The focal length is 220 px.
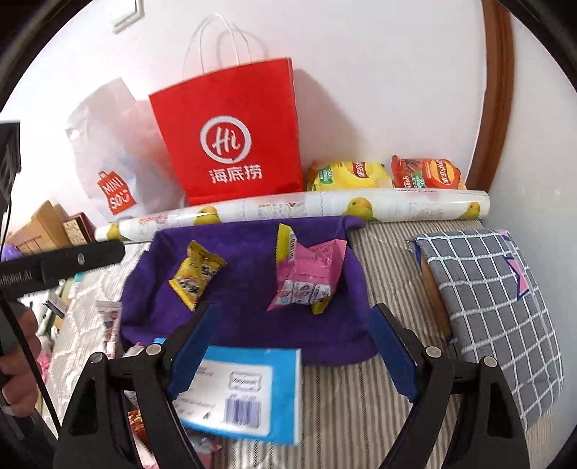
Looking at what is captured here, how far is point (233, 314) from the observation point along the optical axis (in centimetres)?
27.2

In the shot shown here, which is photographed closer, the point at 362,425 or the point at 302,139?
the point at 362,425

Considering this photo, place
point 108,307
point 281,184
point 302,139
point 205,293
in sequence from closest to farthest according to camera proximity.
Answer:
point 108,307 → point 205,293 → point 281,184 → point 302,139

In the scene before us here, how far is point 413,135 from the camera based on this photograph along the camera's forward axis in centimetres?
39.9

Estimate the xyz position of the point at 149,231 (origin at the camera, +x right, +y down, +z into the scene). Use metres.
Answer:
(-0.275, -0.026, 0.363)

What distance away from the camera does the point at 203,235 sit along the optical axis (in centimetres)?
35.8

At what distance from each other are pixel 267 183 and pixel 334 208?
0.404 feet

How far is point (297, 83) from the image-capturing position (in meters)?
0.340

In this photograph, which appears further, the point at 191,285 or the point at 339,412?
the point at 191,285

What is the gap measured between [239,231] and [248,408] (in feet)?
0.869

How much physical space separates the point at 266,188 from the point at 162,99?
0.800ft

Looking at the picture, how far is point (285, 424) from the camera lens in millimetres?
134

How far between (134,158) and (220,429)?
417 mm

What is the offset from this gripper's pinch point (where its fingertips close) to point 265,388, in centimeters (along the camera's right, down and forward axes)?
(-2.4, 8.1, 2.7)

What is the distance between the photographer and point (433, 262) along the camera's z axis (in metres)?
0.253

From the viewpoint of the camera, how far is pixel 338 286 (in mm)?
279

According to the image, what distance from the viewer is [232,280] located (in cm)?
31.0

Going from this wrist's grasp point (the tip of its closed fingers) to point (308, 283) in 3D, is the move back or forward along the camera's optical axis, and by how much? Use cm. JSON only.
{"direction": "forward", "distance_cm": 10.7}

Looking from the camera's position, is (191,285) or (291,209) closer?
(191,285)

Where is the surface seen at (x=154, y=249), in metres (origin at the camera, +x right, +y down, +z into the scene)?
(-0.236, 0.006, 0.327)

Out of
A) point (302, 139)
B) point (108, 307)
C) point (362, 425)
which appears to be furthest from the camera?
point (302, 139)

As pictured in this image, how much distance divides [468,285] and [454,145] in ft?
1.248

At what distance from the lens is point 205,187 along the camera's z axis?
38.3 cm

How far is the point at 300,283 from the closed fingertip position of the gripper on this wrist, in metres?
0.107

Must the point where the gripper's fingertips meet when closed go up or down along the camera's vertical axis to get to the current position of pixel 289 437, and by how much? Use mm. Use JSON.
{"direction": "down", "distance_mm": 113}

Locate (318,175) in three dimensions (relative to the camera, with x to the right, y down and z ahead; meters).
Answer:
(0.048, -0.129, 0.399)

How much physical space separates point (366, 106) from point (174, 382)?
487mm
